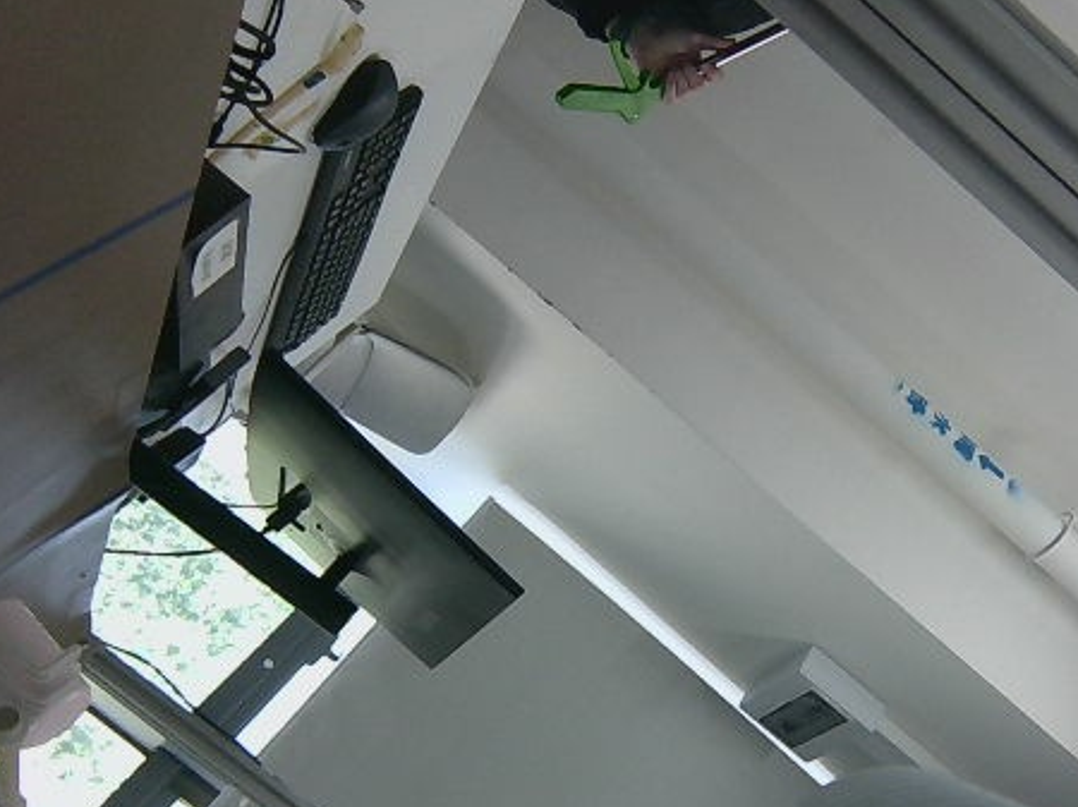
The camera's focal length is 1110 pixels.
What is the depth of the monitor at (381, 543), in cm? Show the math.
Physical size ≈ 31.1 cm
Endpoints: (249, 416), (476, 633)
Size in the image = √((476 - 249)² + (633 - 416)²) = 314 px
Distance from the camera = focal length × physical size / size in the image = 1110 × 31.1 / 314 = 109.9 cm
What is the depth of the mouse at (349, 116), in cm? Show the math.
Physical size ≈ 10.3 cm
Endpoints: (319, 147), (394, 72)
Size in the image = √((394 - 319)² + (147 - 72)²) = 106 px
Distance from the camera = focal length × physical size / size in the image = 1110 × 10.3 / 106 = 107.9 cm
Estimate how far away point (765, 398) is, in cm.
253.7
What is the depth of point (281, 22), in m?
0.889
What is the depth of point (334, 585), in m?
1.218
